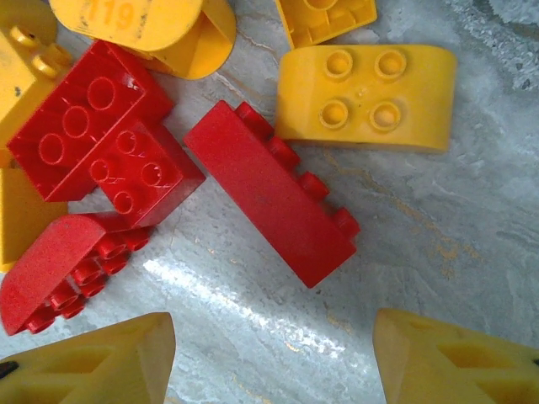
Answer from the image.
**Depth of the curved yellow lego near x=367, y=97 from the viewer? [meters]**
0.11 meters from the camera.

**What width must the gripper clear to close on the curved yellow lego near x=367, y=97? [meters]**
Just about 0.03 meters.

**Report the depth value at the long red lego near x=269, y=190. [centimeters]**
Approximately 10 centimeters.

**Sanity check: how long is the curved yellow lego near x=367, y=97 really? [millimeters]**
close to 60 millimeters

